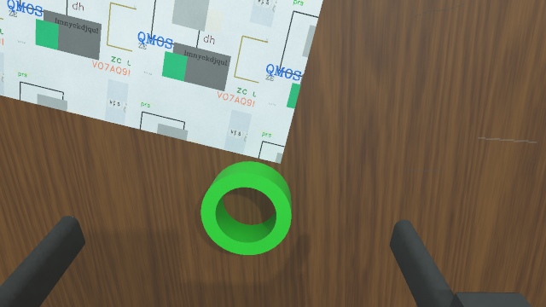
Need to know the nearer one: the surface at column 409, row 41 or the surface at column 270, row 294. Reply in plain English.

From the camera's viewpoint, the closer of the surface at column 409, row 41 and the surface at column 270, row 294 is the surface at column 409, row 41.

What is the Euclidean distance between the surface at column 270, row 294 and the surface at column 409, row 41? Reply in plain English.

The actual distance between the surface at column 270, row 294 and the surface at column 409, row 41 is close to 6.6 in.

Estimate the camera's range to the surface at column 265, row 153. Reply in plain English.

From the viewpoint of this photo, the surface at column 265, row 153 is 6.8 in away.

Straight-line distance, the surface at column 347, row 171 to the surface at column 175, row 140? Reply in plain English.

The Euclidean distance from the surface at column 347, row 171 to the surface at column 175, row 140 measures 3.8 in.

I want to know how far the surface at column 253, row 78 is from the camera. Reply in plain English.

The camera is separated from the surface at column 253, row 78 by 6.4 in.

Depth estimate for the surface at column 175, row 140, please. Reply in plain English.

Relative to the camera, the surface at column 175, row 140 sits at a depth of 6.9 in.

